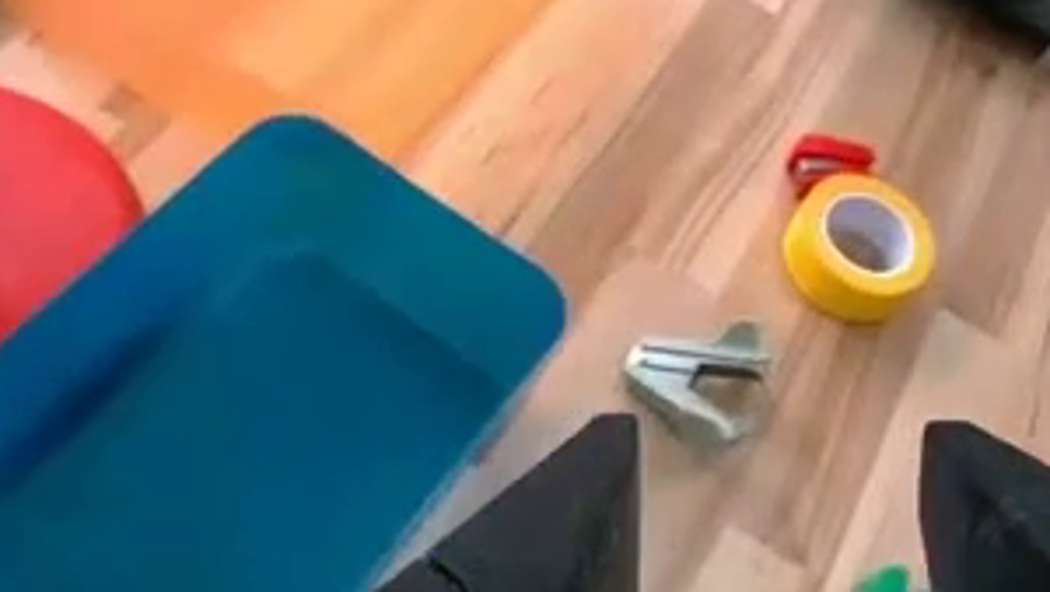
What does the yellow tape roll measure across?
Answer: 6 centimetres
